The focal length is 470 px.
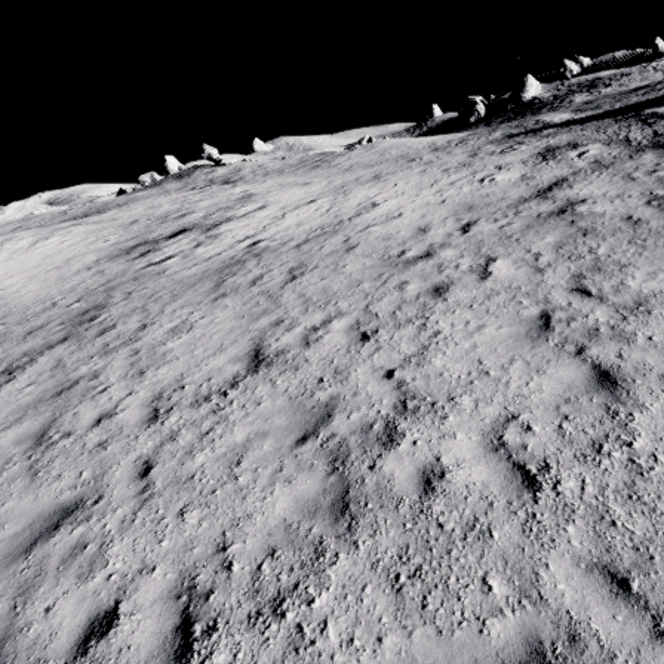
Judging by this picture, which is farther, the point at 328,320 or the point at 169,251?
the point at 169,251

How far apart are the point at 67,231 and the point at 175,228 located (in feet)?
18.6

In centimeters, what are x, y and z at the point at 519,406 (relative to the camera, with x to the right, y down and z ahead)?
(255, 103, 686)

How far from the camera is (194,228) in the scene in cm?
1993

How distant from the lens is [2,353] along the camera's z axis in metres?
11.6

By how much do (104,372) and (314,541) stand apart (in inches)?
260

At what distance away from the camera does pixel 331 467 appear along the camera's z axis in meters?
6.39

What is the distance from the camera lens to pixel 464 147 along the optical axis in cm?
2810

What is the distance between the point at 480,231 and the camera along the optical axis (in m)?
13.1

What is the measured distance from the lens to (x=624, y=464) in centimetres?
575

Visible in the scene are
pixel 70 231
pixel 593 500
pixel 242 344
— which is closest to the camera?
pixel 593 500

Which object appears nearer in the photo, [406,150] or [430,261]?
[430,261]

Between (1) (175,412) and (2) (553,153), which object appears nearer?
(1) (175,412)

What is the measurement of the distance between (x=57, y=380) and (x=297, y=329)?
537 cm

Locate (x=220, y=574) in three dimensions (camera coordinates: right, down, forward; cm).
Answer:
(-127, 270, 522)

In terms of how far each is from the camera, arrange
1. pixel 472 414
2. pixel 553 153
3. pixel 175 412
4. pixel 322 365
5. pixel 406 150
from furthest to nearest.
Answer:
pixel 406 150 > pixel 553 153 > pixel 322 365 > pixel 175 412 > pixel 472 414

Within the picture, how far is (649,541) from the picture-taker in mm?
4915

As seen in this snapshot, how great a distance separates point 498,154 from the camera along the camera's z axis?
2207cm

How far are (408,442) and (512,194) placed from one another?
11580 millimetres

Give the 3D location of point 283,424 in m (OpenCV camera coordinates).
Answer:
(-0.77, 1.43, 7.32)

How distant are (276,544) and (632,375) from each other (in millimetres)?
5375

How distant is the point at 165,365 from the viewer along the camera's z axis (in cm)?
961

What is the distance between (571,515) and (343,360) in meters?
4.30
